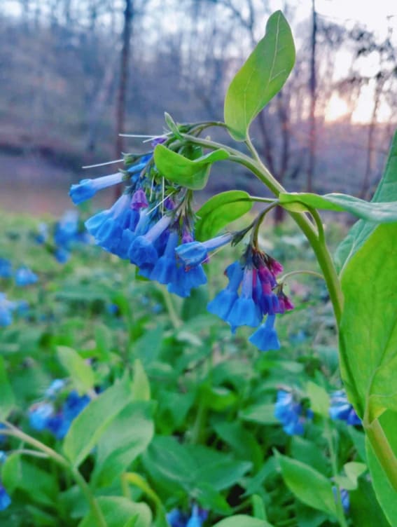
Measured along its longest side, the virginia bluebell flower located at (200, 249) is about 1 in.
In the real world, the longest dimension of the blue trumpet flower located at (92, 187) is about 1 in.
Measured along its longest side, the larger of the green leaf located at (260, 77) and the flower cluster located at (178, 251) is the flower cluster.
